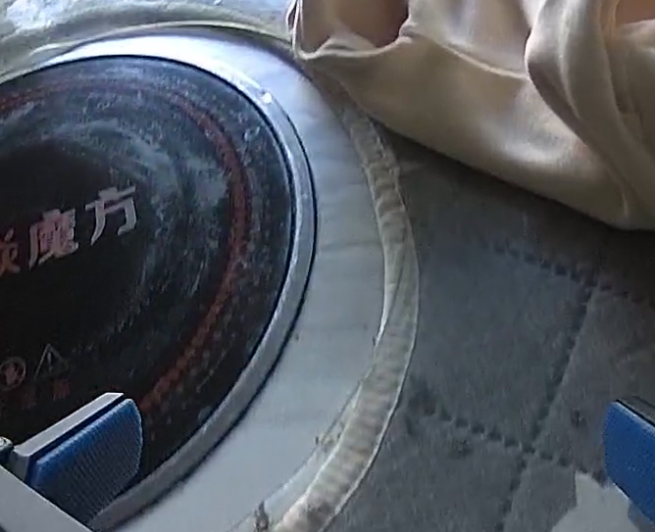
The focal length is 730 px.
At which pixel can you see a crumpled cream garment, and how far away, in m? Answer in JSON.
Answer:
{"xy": [584, 47], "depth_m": 0.178}

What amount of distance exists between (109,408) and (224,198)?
0.136 m

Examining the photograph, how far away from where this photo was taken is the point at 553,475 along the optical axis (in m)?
0.180

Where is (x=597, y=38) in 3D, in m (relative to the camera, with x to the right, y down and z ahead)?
(0.071, -0.060, 0.178)

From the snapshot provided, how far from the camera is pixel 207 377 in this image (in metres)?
0.219

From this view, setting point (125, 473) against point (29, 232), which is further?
point (29, 232)

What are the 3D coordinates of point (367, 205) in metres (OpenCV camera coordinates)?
(0.013, -0.021, 0.247)

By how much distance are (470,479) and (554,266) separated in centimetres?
7.2

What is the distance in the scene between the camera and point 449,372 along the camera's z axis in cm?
20.2

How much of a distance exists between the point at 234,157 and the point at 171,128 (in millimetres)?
36

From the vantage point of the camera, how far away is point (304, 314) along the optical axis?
22.6cm

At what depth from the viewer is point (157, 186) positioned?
10.61 inches

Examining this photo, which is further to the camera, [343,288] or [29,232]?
[29,232]

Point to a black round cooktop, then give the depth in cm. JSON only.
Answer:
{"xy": [45, 251], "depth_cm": 26.1}

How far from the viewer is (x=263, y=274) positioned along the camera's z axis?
238 mm

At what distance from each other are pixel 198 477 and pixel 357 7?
17.2cm

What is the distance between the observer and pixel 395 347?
21.1cm

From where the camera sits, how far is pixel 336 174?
25.8 cm
